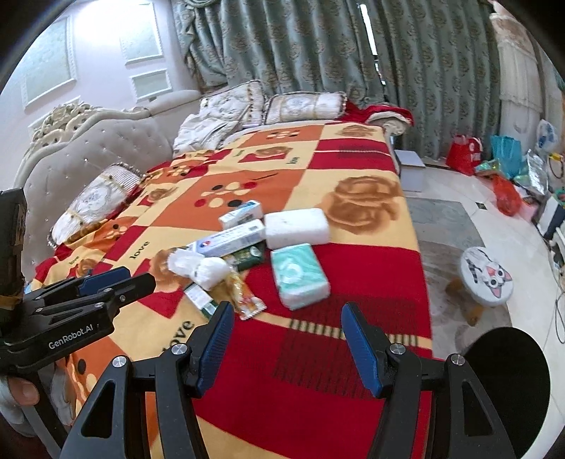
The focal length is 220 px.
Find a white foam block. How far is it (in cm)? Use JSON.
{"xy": [287, 228], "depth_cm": 29.1}
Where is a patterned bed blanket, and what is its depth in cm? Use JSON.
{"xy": [289, 394], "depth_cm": 16.8}
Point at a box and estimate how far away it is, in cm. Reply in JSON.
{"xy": [412, 169], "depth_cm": 111.8}
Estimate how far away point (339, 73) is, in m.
1.235
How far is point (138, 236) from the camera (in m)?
0.437
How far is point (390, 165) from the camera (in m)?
0.468
